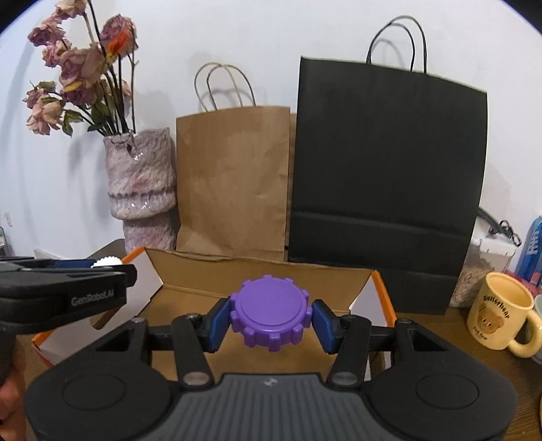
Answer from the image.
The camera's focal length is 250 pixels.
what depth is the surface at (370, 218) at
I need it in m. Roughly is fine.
0.30m
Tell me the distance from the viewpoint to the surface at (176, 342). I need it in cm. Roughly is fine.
7cm
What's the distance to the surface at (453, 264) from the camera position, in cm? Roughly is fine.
29cm
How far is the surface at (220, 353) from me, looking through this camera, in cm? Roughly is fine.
27cm
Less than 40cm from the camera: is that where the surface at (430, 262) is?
Yes
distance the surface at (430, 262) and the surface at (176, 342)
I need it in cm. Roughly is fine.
33cm
